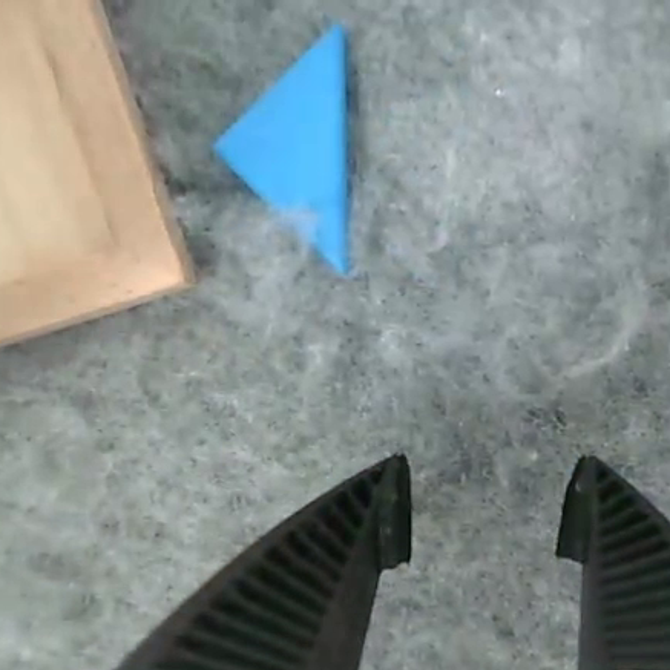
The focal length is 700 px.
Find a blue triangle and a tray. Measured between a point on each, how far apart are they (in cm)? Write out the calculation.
Blue triangle: pixel (299, 147), depth ≈ 13.3 cm
Tray: pixel (46, 183), depth ≈ 13.3 cm
Gap in the image plane ≈ 4.8 cm
Depth gap = 13.3 - 13.3 = 0.0 cm
Distance = sqrt(gap in the image plane^2 + depth gap^2) = sqrt(4.8^2 + 0.0^2) = 4.8 cm
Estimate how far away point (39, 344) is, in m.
0.138
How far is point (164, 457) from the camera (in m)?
0.141
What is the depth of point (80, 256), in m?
0.134
